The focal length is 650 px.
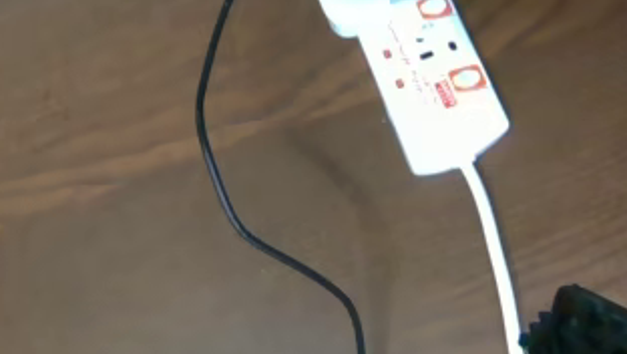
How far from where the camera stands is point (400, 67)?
1.445ft

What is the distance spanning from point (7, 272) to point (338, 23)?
1.032 ft

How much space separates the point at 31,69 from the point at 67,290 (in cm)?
18.8

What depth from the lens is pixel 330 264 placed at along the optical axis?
45.0cm

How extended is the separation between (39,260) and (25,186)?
0.202ft

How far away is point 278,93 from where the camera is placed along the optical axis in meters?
0.48

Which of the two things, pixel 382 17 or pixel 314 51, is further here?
pixel 314 51

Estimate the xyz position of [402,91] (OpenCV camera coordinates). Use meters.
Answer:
(0.056, -0.056, 0.438)

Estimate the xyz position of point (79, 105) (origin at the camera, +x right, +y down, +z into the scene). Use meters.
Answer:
(-0.188, -0.057, 0.500)

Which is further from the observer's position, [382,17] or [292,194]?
[292,194]

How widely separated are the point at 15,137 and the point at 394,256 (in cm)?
31.2

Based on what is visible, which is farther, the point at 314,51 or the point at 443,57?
the point at 314,51

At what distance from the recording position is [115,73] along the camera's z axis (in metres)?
0.50

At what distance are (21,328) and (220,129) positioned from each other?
214mm

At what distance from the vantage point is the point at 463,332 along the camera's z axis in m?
0.43

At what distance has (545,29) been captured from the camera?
0.46 metres

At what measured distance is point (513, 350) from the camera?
0.42 metres

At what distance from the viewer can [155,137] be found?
0.48 meters

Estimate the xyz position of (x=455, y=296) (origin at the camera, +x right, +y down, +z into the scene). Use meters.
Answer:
(0.085, 0.073, 0.435)

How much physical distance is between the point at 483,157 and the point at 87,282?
291 mm

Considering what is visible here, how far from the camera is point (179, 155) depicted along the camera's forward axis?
1.574 ft
